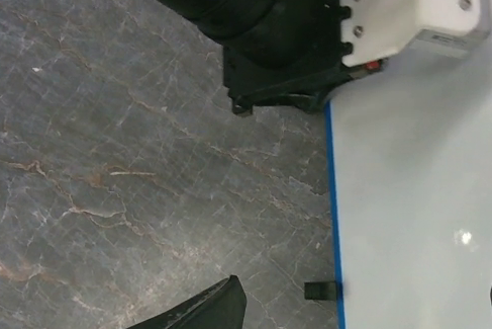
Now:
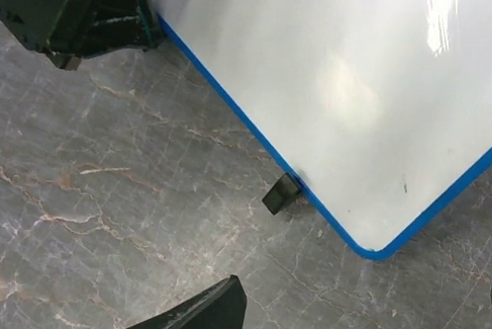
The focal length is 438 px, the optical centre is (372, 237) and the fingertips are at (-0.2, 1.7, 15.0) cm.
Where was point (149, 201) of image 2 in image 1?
[169, 204]
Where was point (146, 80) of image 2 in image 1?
[178, 100]
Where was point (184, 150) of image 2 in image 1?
[205, 163]
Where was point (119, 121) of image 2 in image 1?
[150, 133]
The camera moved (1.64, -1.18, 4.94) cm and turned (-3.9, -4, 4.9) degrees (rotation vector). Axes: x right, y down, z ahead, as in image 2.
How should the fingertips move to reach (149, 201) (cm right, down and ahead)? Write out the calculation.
Same point in image 1: (169, 204)
Lens distortion: small
With the camera's turn undone = (169, 204) rotated by (3.9, 4, -4.9) degrees = (201, 191)
Parallax in x = 201 − 149 = 52 px
Pixels from centre = 201 − 372 = -171 px
Depth = (focal length × move right − pixels from centre × move ahead) ÷ parallax = (438 × 1.64 − (-171) × 4.94) ÷ 52 = (718.32 − (-844.74)) ÷ 52 = 1563.06 ÷ 52 = 30.1 cm
Right of the camera = (x − centre x) × depth ÷ focal length = (149 − 372) × 30.1 ÷ 438 = -15.3 cm
Down from the camera = (y − centre y) × depth ÷ focal length = (201 − 237) × 30.1 ÷ 438 = -2.5 cm
From the fingertips = (right, down, depth) − fingertips = (-15.3, -2.5, 30.1) − (-0.2, 1.7, 15.0) = (-15.1, -4.2, 15.1) cm
Between the fingers? no
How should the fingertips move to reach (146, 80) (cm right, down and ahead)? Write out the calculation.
Same point in image 1: (178, 100)
Lens distortion: small
With the camera's turn undone = (178, 100) rotated by (3.9, 4, -4.9) degrees = (198, 87)
Parallax in x = 198 − 146 = 52 px
Pixels from centre = 198 − 372 = -174 px
Depth = (focal length × move right − pixels from centre × move ahead) ÷ parallax = (438 × 1.64 − (-174) × 4.94) ÷ 52 = (718.32 − (-859.56)) ÷ 52 = 1577.88 ÷ 52 = 30.3 cm
Right of the camera ≈ -15.7 cm
Down from the camera ≈ -11.0 cm
From the fingertips = (right, down, depth) − fingertips = (-15.7, -11.0, 30.3) − (-0.2, 1.7, 15.0) = (-15.5, -12.7, 15.3) cm
Between the fingers? no
